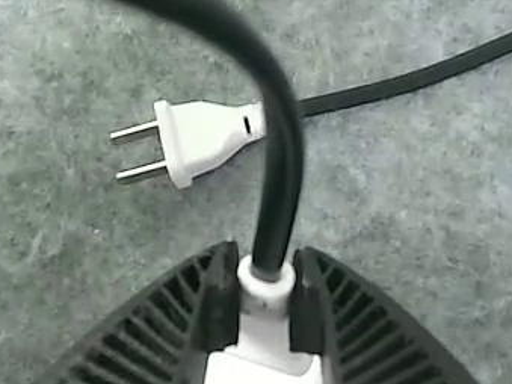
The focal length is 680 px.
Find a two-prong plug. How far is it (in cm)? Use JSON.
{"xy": [186, 139], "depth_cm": 20.6}
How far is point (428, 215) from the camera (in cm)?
20.2
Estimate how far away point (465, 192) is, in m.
0.203
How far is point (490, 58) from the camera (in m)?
0.218
